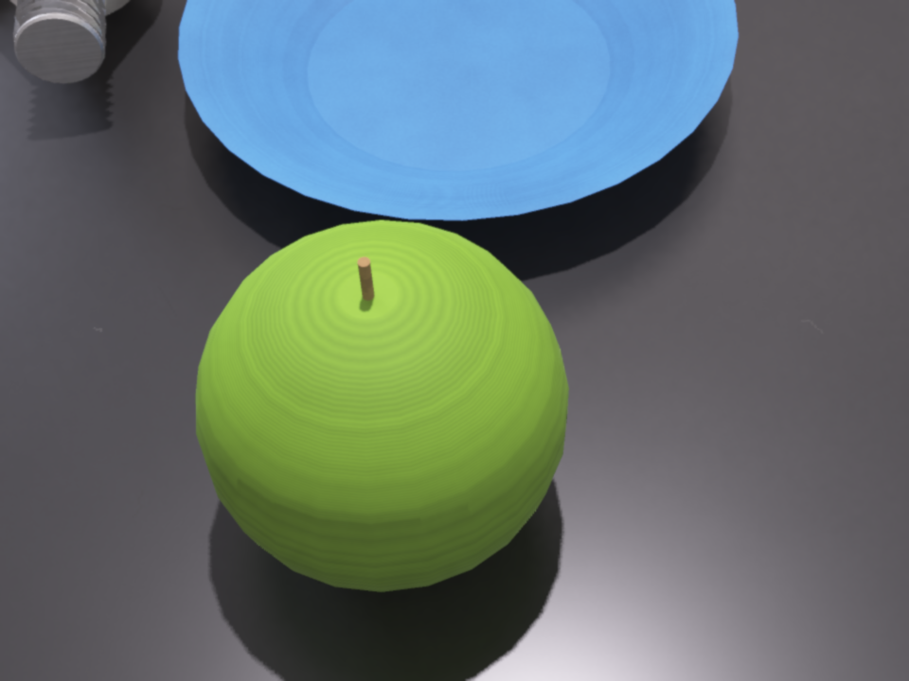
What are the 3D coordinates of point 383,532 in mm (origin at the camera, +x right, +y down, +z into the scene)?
(-14, 37, 257)

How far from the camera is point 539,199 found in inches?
13.67

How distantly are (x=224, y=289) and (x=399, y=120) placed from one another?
7.7 cm

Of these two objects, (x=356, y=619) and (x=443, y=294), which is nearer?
(x=443, y=294)

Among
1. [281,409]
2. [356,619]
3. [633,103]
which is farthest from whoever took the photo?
[633,103]

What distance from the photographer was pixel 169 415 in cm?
33.5

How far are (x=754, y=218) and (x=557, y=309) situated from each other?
0.07 m

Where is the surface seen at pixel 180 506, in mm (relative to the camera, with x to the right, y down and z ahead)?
(-66, 40, 319)

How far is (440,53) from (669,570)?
0.19 meters

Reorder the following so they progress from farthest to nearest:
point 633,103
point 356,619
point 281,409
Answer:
point 633,103 > point 356,619 > point 281,409

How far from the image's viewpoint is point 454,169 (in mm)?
380

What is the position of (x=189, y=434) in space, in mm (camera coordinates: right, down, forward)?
(-67, 24, 332)

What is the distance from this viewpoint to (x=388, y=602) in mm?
301

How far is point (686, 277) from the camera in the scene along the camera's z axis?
1.172 feet

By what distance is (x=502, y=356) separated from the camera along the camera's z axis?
0.855 ft

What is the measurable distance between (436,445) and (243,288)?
0.187 ft

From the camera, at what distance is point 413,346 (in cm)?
25.4

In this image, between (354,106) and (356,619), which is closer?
(356,619)

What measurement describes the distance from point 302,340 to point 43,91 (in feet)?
0.66

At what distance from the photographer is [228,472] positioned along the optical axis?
0.27m

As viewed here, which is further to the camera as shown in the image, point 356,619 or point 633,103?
point 633,103

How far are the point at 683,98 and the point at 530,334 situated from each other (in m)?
0.13

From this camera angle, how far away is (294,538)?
263 mm
